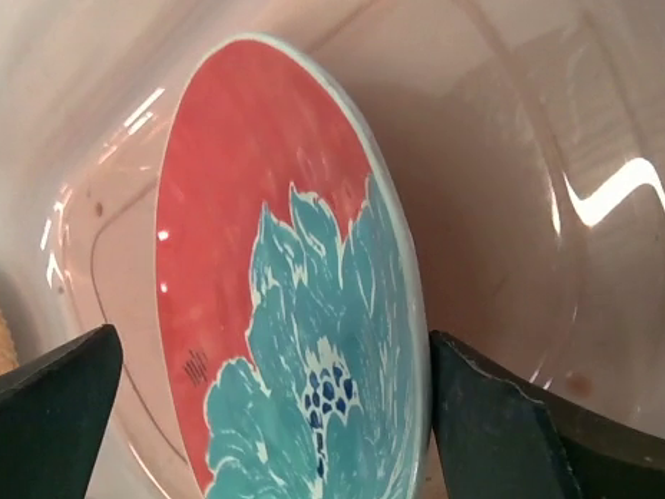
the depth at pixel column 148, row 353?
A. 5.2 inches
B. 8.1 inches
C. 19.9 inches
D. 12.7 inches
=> D
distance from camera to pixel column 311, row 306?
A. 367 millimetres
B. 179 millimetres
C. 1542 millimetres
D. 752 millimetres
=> B
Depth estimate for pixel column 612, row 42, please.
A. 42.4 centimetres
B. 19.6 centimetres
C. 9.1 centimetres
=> B
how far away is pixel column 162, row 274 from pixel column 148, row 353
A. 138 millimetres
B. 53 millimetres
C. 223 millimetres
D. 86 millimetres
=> D
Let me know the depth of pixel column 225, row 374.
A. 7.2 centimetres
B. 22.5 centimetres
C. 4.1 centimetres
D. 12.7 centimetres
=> B
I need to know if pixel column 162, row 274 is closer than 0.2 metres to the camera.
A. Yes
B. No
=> B
